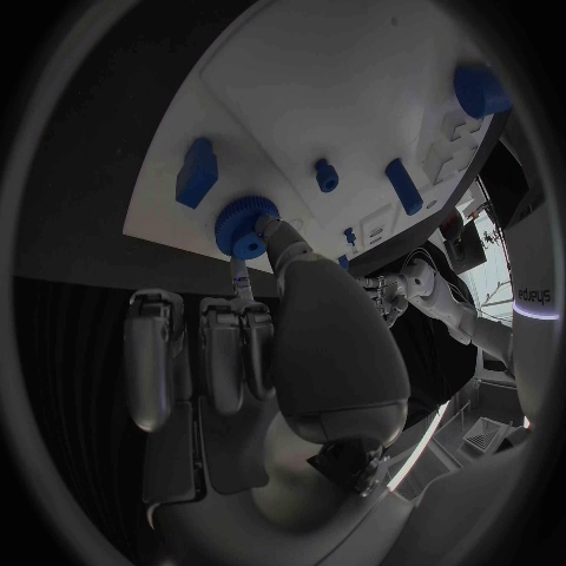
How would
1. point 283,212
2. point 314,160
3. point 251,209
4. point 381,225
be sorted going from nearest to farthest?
point 314,160, point 251,209, point 283,212, point 381,225

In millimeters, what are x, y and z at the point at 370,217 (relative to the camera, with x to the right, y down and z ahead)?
(130, -73, 196)

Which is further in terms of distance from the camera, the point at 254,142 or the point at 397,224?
the point at 397,224

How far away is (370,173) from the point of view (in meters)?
0.106

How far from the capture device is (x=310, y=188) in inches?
4.23

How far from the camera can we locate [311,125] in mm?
65

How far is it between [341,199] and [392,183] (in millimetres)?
47

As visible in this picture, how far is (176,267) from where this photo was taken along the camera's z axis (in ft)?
0.543

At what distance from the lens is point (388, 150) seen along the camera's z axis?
85 mm

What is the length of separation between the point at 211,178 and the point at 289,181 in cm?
5.3

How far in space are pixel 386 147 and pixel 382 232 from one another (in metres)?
0.199

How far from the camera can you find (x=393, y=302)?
354 mm

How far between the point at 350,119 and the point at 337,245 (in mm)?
207

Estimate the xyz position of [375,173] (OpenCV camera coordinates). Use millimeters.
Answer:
(80, -72, 106)

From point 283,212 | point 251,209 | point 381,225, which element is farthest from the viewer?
point 381,225

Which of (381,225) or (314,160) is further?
(381,225)

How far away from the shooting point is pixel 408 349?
89.1 cm

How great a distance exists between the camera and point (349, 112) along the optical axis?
6.0 cm

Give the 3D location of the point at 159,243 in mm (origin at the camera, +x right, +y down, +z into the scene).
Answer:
(-115, -30, 124)

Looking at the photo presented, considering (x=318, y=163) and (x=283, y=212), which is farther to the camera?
(x=283, y=212)

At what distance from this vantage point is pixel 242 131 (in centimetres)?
7.0

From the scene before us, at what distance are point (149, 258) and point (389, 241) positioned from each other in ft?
1.548

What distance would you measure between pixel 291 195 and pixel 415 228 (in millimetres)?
395
